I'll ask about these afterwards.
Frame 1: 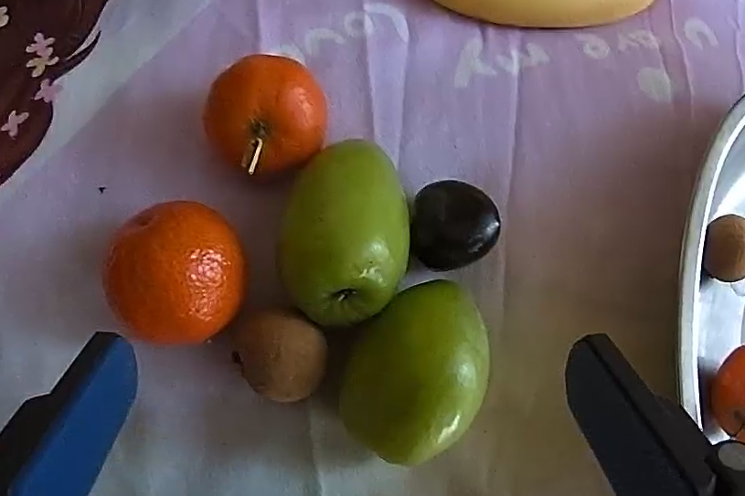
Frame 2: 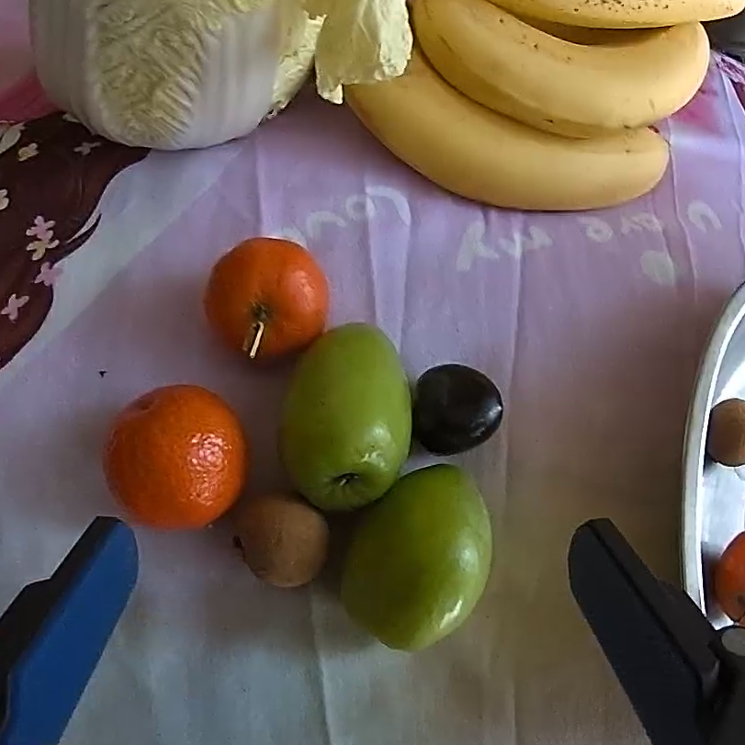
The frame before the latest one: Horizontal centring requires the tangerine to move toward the right.
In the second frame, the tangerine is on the left.
